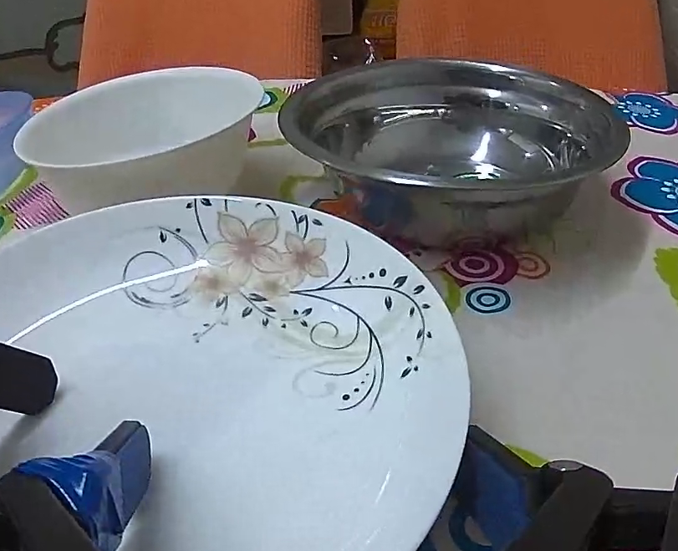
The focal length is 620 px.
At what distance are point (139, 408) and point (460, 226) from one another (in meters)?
0.124

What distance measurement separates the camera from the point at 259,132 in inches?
13.57

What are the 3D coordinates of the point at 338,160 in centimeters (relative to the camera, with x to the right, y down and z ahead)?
(0.0, -3.9, 21.4)

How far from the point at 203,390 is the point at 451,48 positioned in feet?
2.298

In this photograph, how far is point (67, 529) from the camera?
7.1cm

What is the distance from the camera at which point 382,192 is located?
0.712ft

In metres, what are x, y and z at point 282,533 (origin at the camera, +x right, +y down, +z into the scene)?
(-0.012, 0.056, 0.128)

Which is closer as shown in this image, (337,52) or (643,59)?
(643,59)

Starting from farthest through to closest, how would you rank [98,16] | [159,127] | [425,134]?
[98,16] > [159,127] > [425,134]

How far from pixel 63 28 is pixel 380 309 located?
1485 millimetres

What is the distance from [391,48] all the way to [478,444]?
104.9cm

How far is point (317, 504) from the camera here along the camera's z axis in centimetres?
13.2

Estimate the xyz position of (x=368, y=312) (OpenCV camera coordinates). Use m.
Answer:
(0.009, 0.011, 0.185)

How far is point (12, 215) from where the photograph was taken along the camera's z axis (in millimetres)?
288

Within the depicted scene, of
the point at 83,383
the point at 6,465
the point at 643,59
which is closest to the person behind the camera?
the point at 6,465

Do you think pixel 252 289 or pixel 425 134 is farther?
pixel 425 134

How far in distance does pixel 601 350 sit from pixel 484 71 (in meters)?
0.151

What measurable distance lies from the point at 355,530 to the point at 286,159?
222 mm

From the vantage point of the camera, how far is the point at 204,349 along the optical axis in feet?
0.640

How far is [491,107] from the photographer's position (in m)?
0.274

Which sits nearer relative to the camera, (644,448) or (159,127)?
(644,448)

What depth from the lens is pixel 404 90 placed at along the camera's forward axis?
28.7 cm

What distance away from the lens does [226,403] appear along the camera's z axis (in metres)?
0.164
